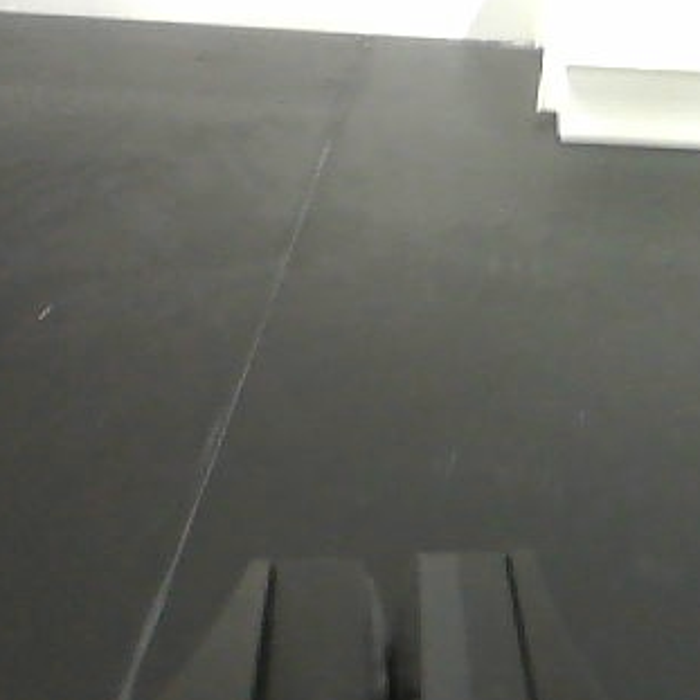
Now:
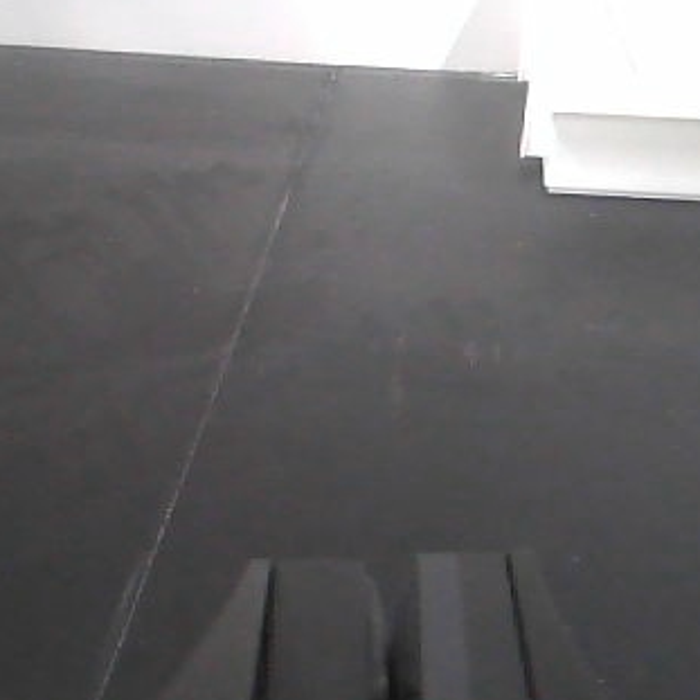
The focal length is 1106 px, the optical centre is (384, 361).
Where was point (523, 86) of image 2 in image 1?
[539, 52]
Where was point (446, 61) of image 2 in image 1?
[469, 32]
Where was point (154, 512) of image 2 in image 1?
[221, 379]
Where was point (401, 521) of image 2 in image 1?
[429, 390]
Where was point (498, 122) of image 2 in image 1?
[517, 83]
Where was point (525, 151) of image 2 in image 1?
[541, 107]
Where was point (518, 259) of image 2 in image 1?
[533, 195]
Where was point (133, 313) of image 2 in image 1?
[195, 233]
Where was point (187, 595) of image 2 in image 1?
[252, 438]
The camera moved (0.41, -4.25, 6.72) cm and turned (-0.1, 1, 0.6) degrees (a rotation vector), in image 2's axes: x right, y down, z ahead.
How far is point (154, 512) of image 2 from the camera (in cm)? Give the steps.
Match in image 1: (221, 379)
Lens distortion: small
Corrected for the turn = (221, 379) rotated by (0.1, -1, -0.6) degrees = (201, 379)
Shift in y = 379 - 512 = -133 px
Pixels from centre = 379 - 361 = 18 px
Depth = (focal length * move down - pixels from centre * move ahead) / shift = (1106 * (-4.25) - 18 * 6.72) / (-133) = (-4700.5 - 120.96) / (-133) = -4821.46 / (-133) = 36.3 cm
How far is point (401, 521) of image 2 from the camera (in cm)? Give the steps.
Match in image 1: (429, 390)
Lens distortion: small
Corrected for the turn = (429, 390) rotated by (0.1, -1, -0.6) degrees = (410, 388)
Shift in y = 388 - 521 = -133 px
Pixels from centre = 388 - 361 = 27 px
Depth = (focal length * move down - pixels from centre * move ahead) / shift = (1106 * (-4.25) - 27 * 6.72) / (-133) = (-4700.5 - 181.44) / (-133) = -4881.94 / (-133) = 36.7 cm
